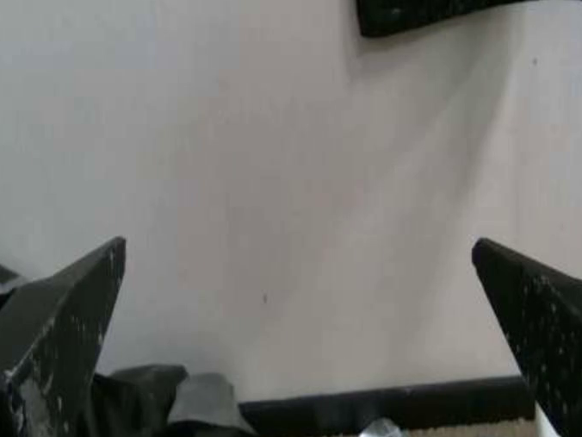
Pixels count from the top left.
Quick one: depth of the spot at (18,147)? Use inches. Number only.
16

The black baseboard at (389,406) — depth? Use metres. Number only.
0.55

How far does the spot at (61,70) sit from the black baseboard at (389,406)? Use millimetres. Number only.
476

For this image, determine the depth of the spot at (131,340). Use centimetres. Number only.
49

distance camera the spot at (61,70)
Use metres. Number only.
0.39

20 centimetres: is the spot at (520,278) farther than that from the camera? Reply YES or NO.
NO

